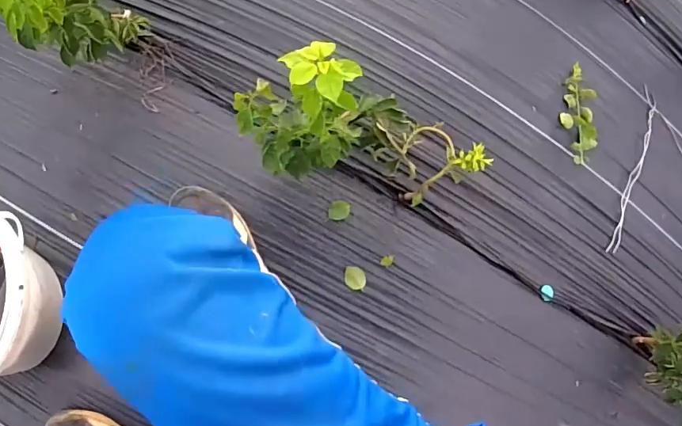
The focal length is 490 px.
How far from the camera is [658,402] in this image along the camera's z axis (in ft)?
2.664

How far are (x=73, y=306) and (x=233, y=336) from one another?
115 millimetres

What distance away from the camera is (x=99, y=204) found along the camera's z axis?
0.727m

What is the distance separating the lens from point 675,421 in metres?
0.802

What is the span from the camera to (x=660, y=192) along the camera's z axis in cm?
96.3

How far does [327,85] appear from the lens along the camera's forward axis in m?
0.433

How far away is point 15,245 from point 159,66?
1.394ft

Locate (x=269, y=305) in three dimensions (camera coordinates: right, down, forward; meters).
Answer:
(-0.049, 0.063, 0.328)

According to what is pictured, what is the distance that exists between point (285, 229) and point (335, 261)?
0.096 m

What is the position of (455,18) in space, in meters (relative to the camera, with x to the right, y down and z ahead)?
(0.243, -0.427, 0.977)

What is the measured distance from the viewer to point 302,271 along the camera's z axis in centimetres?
77.2

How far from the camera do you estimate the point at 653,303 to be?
2.890 ft

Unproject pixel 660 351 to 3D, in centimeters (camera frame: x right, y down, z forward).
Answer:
(60.9, 23.8, 74.8)

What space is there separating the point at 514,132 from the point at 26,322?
89.6 centimetres

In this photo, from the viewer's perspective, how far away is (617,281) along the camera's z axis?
881mm

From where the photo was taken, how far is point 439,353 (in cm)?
79.3

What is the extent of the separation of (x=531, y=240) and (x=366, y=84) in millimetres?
415

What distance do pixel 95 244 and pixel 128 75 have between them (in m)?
0.594
